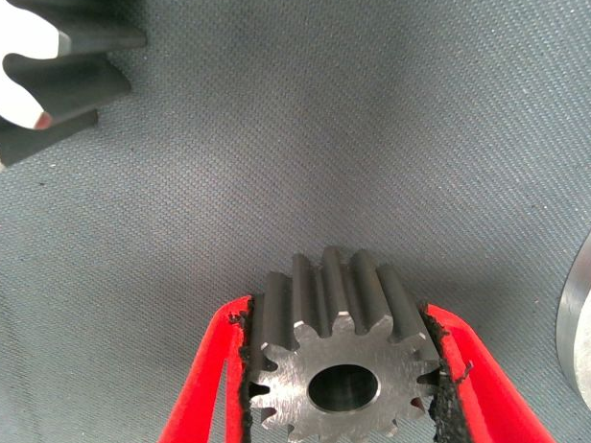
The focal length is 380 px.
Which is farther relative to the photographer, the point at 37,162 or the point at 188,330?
the point at 188,330

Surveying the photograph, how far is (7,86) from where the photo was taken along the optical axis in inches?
2.08

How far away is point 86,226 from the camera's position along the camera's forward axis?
9.0 centimetres

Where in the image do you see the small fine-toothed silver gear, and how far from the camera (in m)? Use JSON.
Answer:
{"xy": [343, 373], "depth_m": 0.086}

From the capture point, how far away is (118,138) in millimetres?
81

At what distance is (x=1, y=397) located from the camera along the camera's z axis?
117 millimetres

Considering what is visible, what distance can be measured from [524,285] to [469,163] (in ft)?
0.136

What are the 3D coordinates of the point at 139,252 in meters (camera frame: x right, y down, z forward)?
(-0.039, 0.008, 0.094)

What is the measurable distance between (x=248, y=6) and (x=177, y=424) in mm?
75

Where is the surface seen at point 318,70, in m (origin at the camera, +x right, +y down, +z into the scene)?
(0.005, -0.031, 0.076)

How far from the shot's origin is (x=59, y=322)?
0.340 feet

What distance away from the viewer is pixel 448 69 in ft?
0.251

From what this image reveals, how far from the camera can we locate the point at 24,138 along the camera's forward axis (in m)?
0.061

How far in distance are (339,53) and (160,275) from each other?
0.068 meters

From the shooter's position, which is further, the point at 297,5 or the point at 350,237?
the point at 350,237

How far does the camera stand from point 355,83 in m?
0.078

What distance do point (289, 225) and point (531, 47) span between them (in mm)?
64

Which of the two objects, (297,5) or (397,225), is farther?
(397,225)
